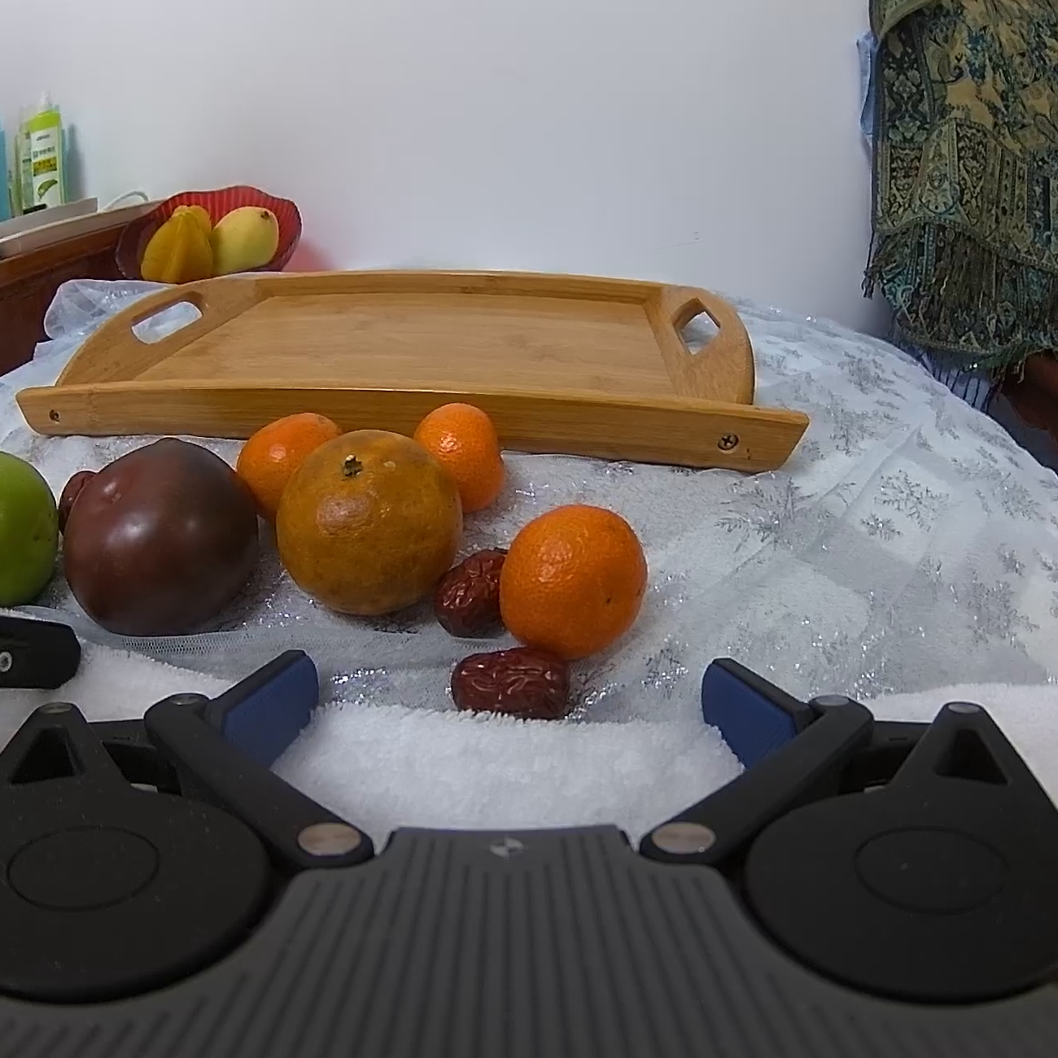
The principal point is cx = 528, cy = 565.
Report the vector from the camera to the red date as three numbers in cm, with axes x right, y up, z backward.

[0.0, -3.8, -13.8]

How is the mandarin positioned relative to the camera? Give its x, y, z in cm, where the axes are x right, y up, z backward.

[1.4, -1.7, -14.3]

